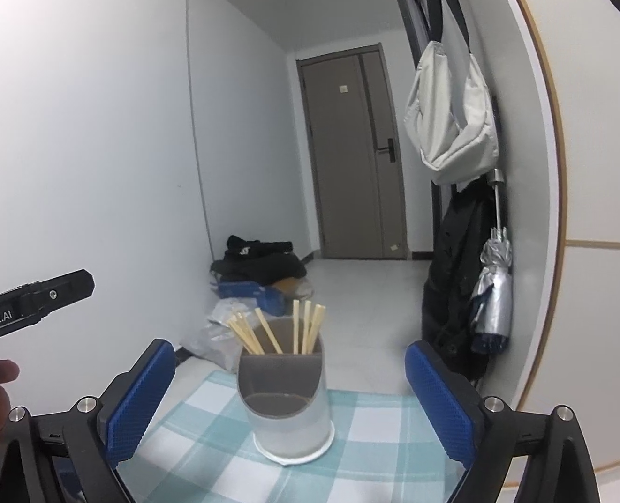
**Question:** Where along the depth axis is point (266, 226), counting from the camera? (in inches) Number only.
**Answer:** 82.5

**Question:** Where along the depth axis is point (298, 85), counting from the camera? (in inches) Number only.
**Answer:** 97.1

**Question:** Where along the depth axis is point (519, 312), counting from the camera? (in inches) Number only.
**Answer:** 15.4

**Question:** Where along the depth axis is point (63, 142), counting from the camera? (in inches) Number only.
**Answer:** 28.1

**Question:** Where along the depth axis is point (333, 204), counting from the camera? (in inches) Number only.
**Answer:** 107.6

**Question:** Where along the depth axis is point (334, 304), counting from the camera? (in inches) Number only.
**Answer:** 71.5

